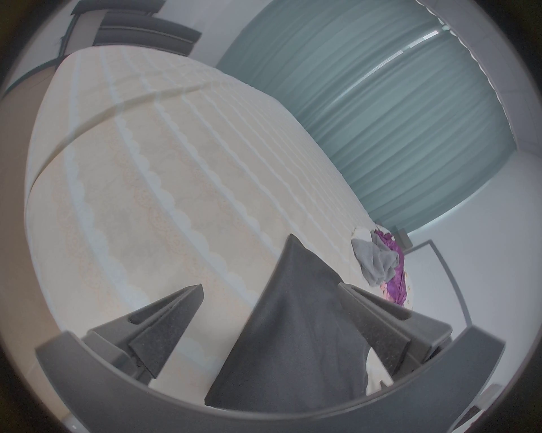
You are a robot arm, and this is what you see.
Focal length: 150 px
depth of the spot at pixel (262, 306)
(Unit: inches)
5.4
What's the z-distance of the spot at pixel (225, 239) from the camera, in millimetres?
162
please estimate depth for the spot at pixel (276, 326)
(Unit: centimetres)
13.3
